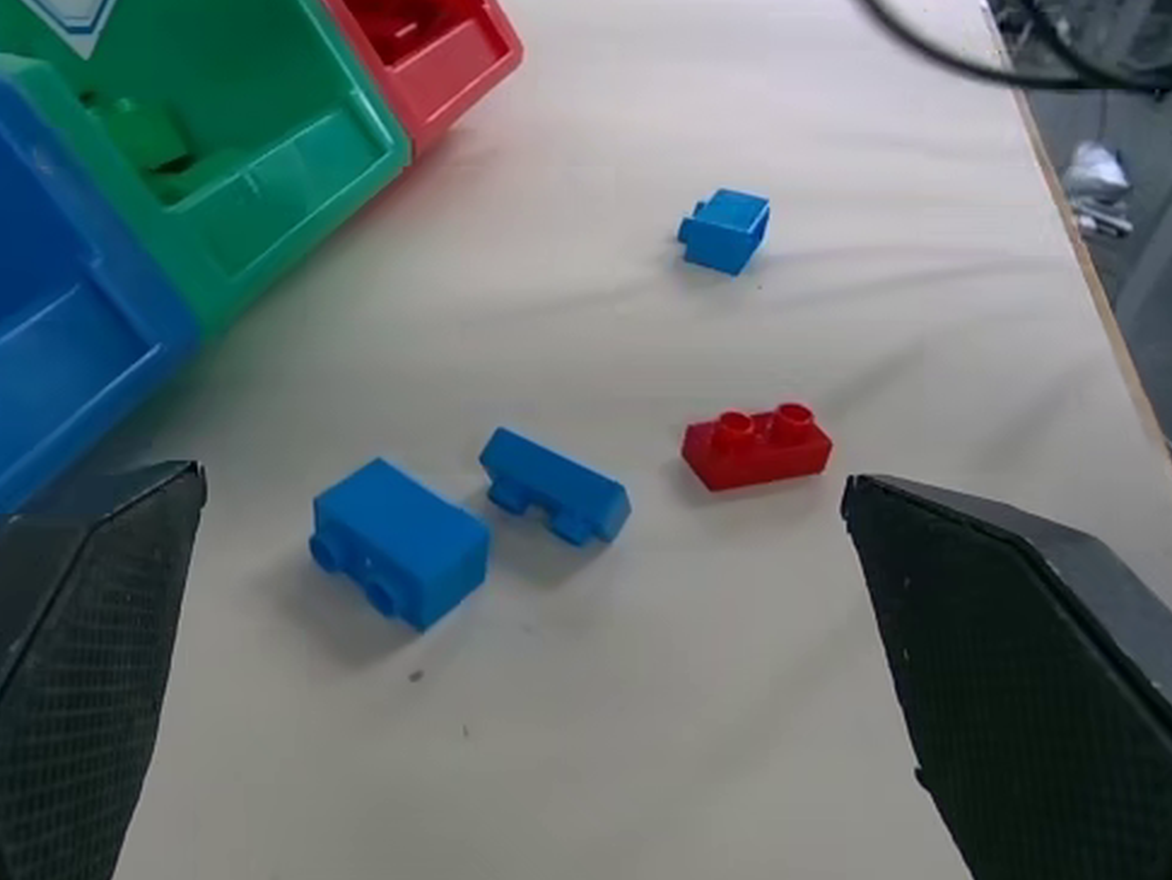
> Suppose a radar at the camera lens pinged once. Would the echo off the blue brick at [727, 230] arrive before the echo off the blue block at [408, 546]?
no
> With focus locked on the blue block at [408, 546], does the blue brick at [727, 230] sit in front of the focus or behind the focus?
behind the focus
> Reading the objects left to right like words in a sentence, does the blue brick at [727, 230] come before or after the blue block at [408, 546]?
after
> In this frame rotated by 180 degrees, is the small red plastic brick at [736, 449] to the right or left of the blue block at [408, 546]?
left
